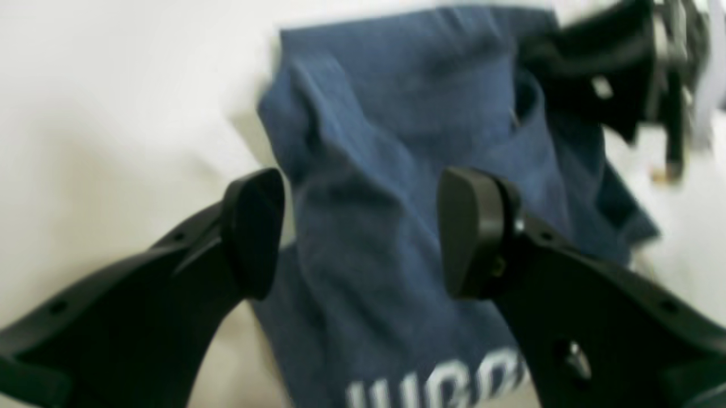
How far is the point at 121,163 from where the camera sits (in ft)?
0.681

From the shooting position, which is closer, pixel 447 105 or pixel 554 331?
pixel 554 331

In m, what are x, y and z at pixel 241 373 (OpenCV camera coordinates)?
(-0.076, 0.099, 0.182)

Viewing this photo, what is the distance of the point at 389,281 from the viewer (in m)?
0.182

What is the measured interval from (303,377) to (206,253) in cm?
13.8

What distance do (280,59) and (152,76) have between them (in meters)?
0.093

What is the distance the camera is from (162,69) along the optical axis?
8.61 inches

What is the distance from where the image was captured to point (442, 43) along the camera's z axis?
22.0cm

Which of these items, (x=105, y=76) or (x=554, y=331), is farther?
(x=105, y=76)

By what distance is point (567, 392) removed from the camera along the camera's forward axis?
0.066 meters

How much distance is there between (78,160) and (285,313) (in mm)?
179

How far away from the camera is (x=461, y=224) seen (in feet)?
0.281

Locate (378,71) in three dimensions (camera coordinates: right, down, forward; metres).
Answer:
(0.007, -0.096, 0.217)

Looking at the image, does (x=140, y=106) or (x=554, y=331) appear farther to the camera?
(x=140, y=106)

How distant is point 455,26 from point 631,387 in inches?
9.26

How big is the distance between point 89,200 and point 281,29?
176mm

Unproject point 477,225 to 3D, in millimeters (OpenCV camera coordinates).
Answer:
(27, 4, 76)

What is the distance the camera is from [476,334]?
7.18 inches

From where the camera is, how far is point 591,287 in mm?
59

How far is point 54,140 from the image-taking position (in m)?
0.212

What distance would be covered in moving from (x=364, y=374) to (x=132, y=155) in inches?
8.17
